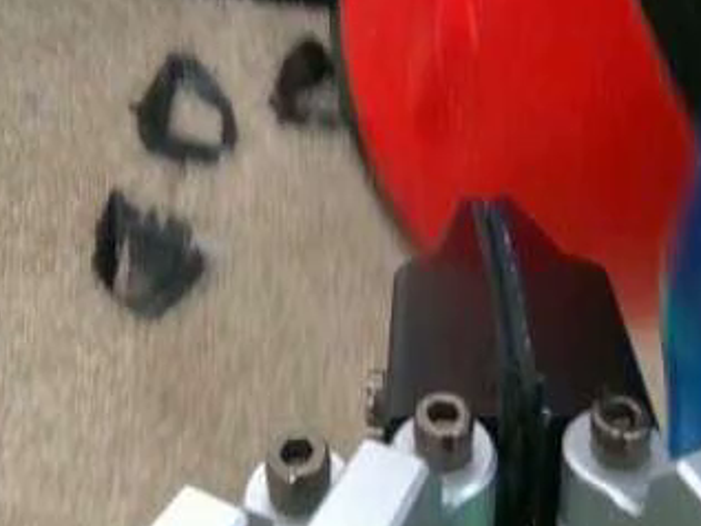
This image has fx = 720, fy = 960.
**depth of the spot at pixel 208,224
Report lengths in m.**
Roughly 0.431 m.

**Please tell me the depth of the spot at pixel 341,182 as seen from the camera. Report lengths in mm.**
Estimated at 467 mm.

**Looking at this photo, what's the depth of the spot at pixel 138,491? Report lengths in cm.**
The spot at pixel 138,491 sits about 36.2 cm away.

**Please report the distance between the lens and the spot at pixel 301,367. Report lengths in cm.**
Its depth is about 40.7 cm.

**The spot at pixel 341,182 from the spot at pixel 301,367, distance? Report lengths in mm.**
Best guess: 105 mm.

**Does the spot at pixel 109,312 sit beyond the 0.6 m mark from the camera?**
No

